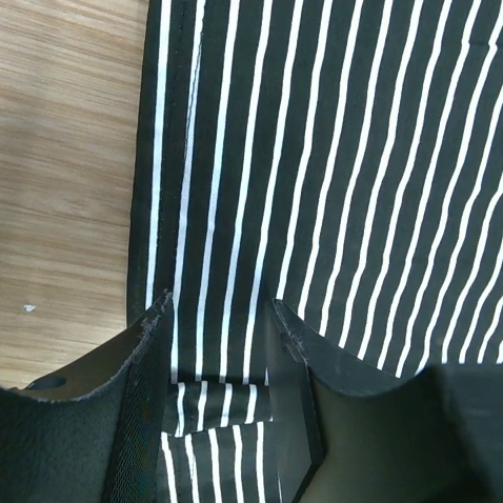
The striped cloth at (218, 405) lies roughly 46 millimetres from the fingertips.
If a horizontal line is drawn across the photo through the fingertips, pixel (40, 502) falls below it.
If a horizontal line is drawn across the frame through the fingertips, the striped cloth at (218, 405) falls below it.
